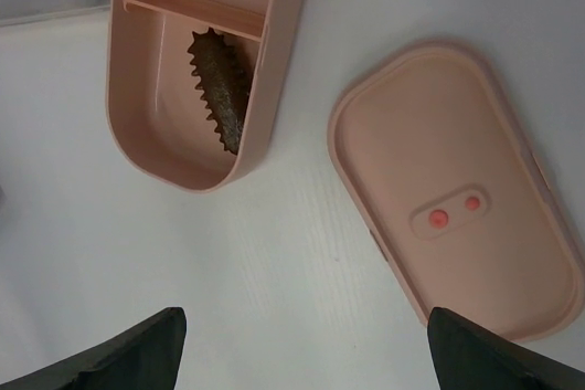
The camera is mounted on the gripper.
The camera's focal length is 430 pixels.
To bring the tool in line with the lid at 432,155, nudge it right.
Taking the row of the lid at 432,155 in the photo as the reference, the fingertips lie below it.
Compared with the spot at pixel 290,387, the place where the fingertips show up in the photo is higher.
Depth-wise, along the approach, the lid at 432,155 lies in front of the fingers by 12 centimeters.
